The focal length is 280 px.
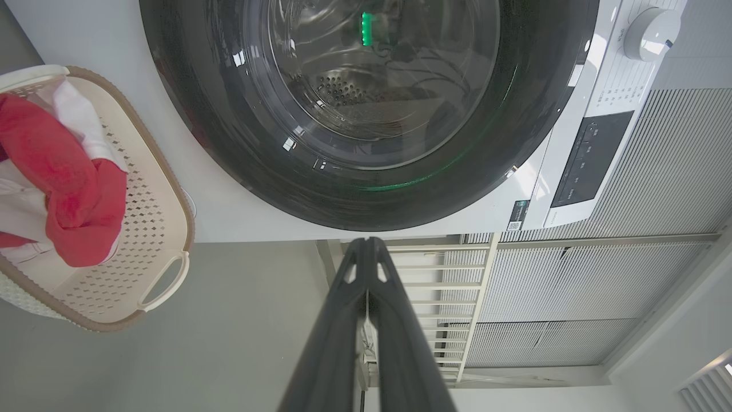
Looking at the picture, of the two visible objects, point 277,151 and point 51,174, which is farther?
point 277,151

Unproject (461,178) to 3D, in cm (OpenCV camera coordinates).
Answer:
(13.3, -3.0, 38.8)

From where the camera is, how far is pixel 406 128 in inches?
15.94

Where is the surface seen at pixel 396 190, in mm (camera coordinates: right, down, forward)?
(46, -15, 414)

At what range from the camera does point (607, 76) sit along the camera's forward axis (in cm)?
33.0

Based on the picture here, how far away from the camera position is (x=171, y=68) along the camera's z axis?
0.31 m

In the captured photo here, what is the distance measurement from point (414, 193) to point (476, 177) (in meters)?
0.09

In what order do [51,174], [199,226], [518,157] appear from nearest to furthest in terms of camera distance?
1. [51,174]
2. [518,157]
3. [199,226]

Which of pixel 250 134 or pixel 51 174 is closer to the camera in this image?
pixel 51 174

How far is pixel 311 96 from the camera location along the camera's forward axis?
39.9 cm

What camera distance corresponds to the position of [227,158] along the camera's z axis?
0.38 metres

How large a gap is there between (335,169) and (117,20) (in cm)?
31.8

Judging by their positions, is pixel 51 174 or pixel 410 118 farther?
pixel 410 118

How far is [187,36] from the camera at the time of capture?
29.8 centimetres

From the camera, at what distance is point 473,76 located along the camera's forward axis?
0.34 metres

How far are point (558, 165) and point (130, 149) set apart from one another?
23.44 inches

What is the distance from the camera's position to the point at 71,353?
0.40 m

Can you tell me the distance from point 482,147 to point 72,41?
53.1 centimetres

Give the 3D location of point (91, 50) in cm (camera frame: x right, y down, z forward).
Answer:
(-34.1, -18.7, 32.7)

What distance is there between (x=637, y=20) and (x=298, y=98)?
0.42 meters

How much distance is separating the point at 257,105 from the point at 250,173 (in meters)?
0.09

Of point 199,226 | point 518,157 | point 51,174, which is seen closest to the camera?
point 51,174

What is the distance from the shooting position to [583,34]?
26.8 cm
